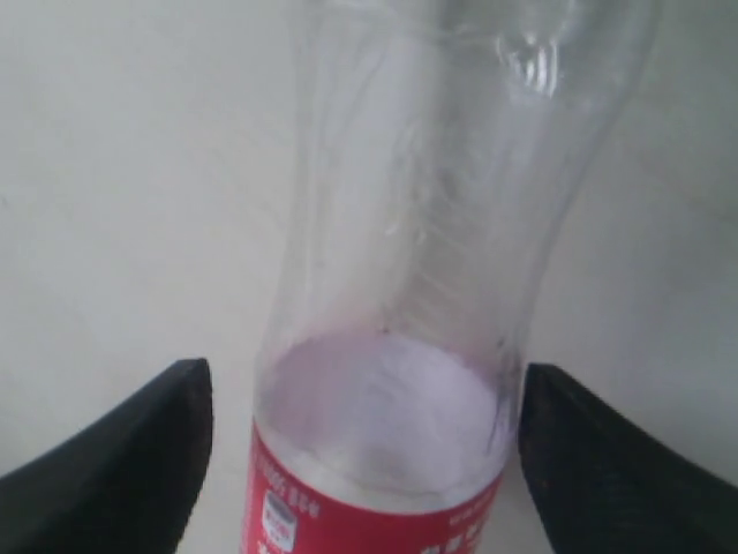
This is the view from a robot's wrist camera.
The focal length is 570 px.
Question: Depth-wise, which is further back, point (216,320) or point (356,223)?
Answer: Point (216,320).

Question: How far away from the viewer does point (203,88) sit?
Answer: It's roughly 16.3 centimetres from the lens.

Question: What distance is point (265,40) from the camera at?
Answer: Close to 15.1 centimetres.

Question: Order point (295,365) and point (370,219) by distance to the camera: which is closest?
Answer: That's point (295,365).

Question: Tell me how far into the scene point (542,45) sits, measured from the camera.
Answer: 12.9 centimetres.

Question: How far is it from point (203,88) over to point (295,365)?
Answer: Somewhere around 8.5 centimetres.

